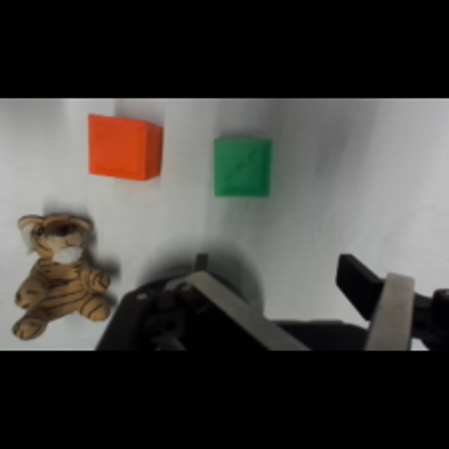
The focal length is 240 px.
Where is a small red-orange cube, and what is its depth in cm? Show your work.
Location: (125, 147)
Edges: (125, 119), (125, 179)
Span in pixels = 179 − 119 = 60 px
Real span ≈ 5.3 cm
Distance from the camera = focal length × real span ÷ span in pixels = 240 × 5.3 ÷ 60 = 21.2 cm
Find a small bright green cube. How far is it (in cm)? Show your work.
Location: (243, 167)
Edges: (241, 194), (244, 138)
Span in pixels = √((244 − 241)² + (194 − 138)²) = 56 px
Real span ≈ 5.0 cm
Distance from the camera = focal length × real span ÷ span in pixels = 240 × 5.0 ÷ 56 = 21.4 cm
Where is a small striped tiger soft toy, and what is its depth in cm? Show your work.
Location: (59, 275)
Edges: (62, 213), (62, 317)
Span in pixels = 317 − 213 = 104 px
Real span ≈ 11.9 cm
Distance from the camera = focal length × real span ÷ span in pixels = 240 × 11.9 ÷ 104 = 27.5 cm
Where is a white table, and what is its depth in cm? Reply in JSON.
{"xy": [341, 141], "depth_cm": 26.2}
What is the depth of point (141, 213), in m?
0.286
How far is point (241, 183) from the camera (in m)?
0.225
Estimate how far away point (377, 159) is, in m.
0.265
